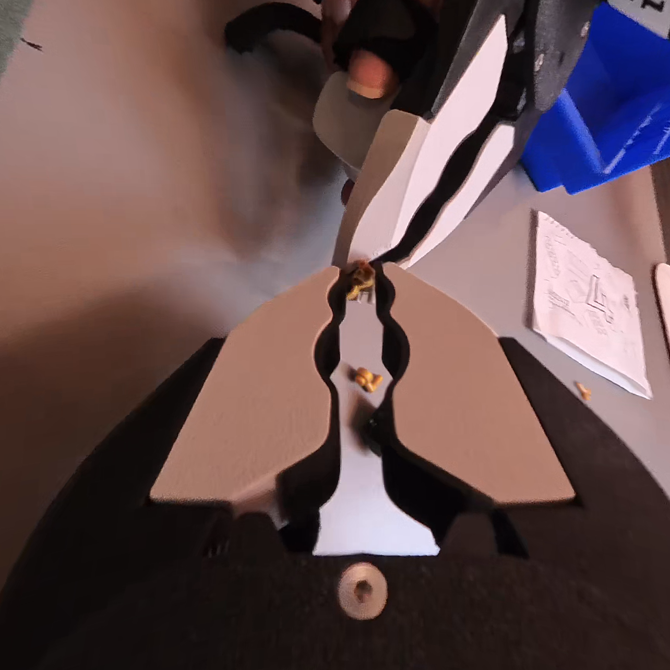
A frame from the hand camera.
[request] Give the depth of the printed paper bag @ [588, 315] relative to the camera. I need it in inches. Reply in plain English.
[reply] The camera sees the printed paper bag @ [588, 315] at a depth of 11.2 inches.
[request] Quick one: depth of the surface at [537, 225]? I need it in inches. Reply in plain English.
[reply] The surface at [537, 225] appears at a camera distance of 11.1 inches.
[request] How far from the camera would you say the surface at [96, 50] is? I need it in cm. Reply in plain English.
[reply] Relative to the camera, the surface at [96, 50] sits at a depth of 15.1 centimeters.
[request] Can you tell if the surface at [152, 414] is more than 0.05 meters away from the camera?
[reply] Yes
